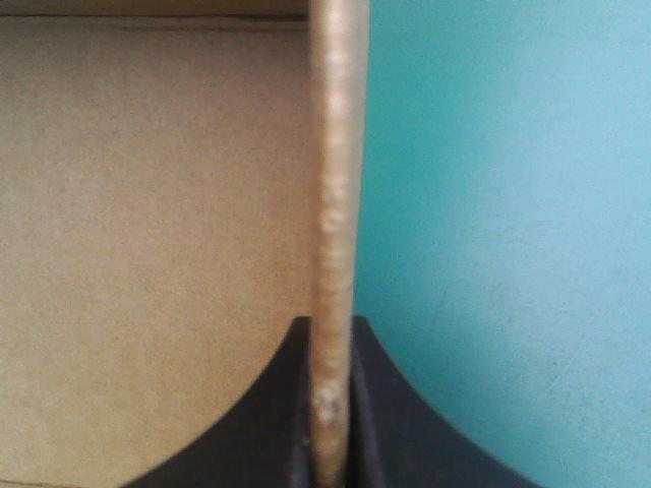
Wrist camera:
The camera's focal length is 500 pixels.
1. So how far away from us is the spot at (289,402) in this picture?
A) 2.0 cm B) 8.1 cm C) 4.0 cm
B) 8.1 cm
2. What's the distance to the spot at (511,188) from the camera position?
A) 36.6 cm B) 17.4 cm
A) 36.6 cm
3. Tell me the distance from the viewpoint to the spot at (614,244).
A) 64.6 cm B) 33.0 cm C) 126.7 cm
B) 33.0 cm
